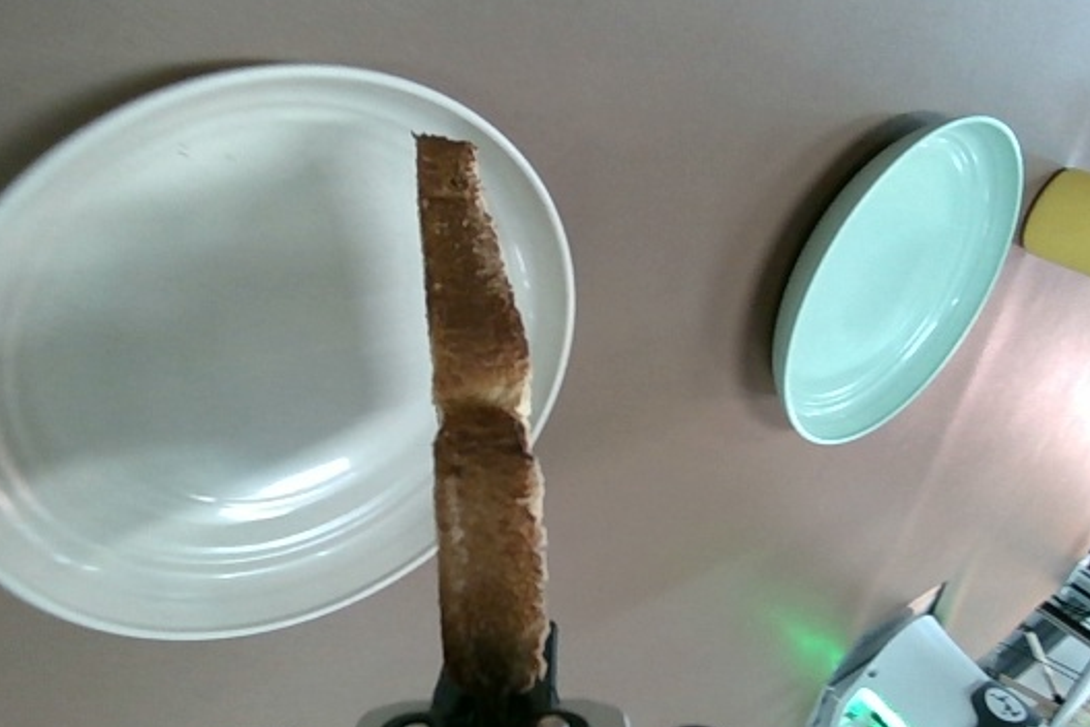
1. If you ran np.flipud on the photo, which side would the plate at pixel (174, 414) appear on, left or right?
left
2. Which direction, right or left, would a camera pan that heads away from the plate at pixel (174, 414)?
right
